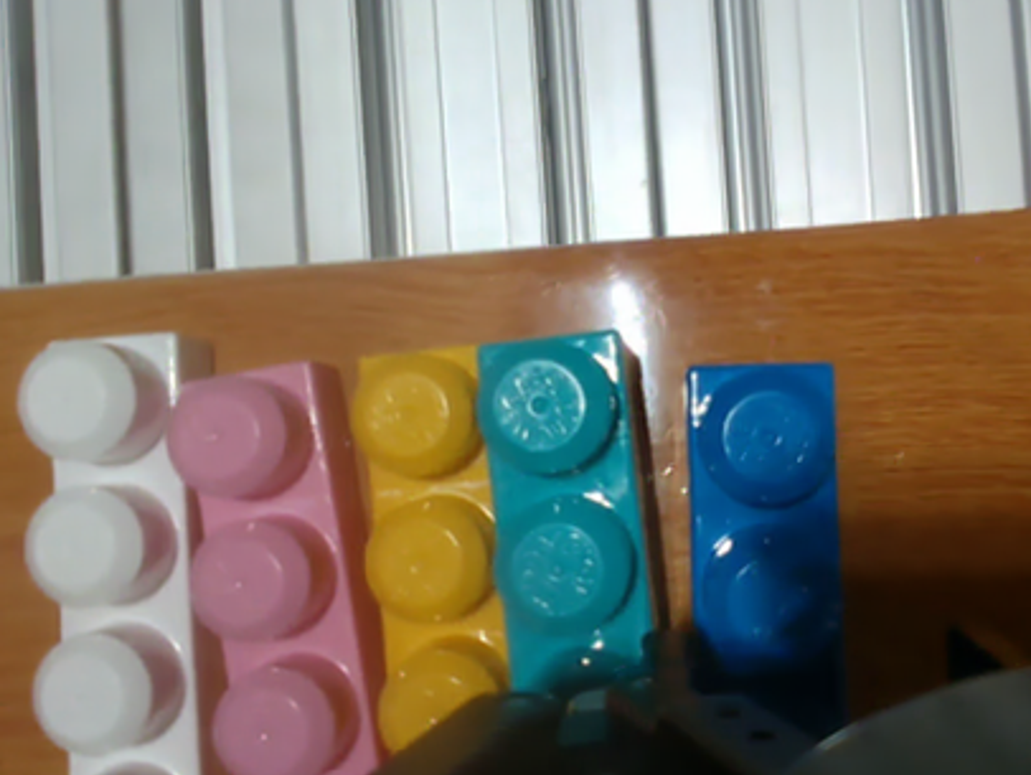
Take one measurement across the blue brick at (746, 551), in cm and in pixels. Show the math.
Real span ≈ 3.0 cm
Edges: (691, 553), (838, 548)
Span in pixels = sqrt((838 - 691)^2 + (553 - 548)^2) = 147 px
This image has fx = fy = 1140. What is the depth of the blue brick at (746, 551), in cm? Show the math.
Depth = focal length * real span / span in pixels = 1140 * 3.0 / 147 = 23.3 cm
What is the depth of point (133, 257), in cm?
29.2
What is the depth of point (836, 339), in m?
0.278
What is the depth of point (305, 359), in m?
0.285
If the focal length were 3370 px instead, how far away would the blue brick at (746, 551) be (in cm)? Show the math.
Depth = focal length * real span / span in pixels = 3370 * 3.0 / 147 = 68.8 cm
